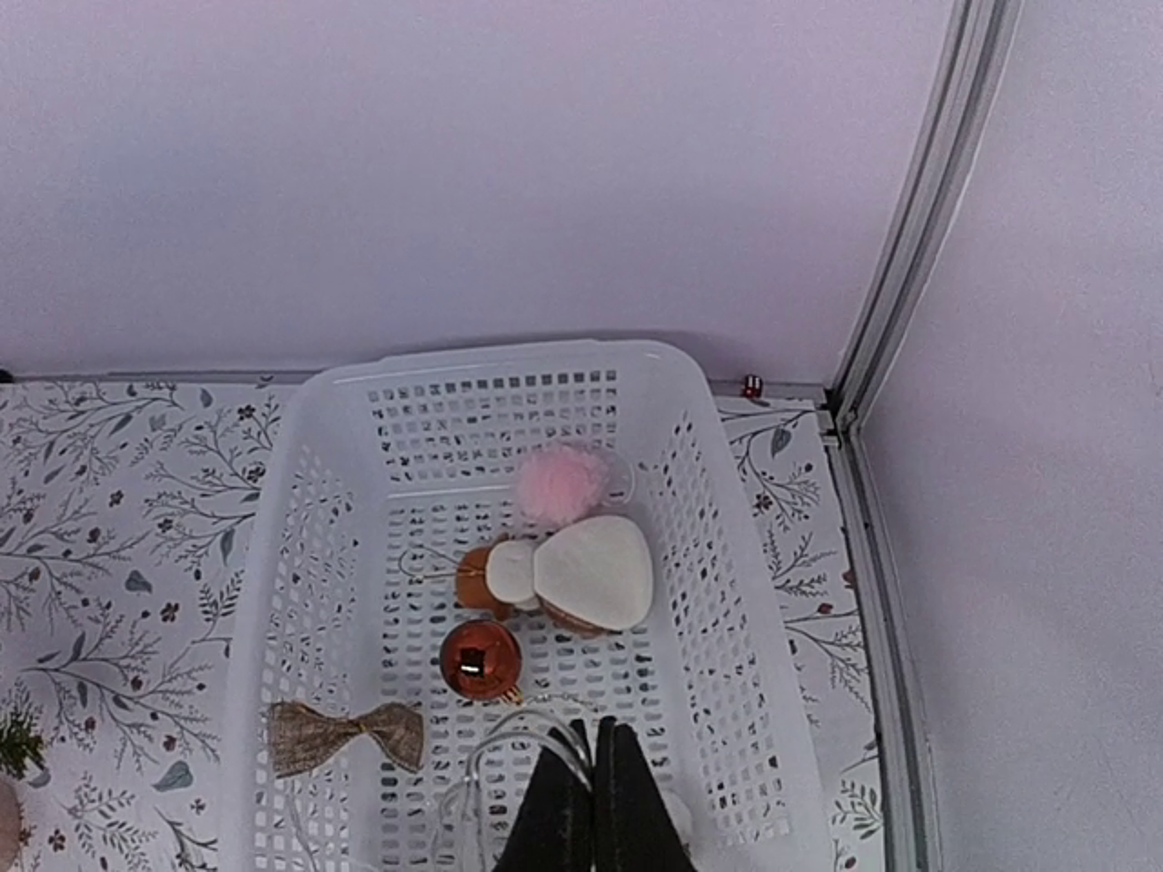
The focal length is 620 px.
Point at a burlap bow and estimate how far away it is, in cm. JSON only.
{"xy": [304, 736], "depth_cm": 26.1}
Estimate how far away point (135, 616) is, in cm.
36.8
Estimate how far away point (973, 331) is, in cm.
34.3
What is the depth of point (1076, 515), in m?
0.24
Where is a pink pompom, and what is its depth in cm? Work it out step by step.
Location: (558, 476)
Edge pixels: (519, 475), (602, 496)
Apparent size = sqrt((602 - 519)**2 + (496 - 475)**2) = 86 px
Real size ~ 5.6 cm
Depth = focal length * real size / apparent size = 620 * 5.6 / 86 = 40.4 cm
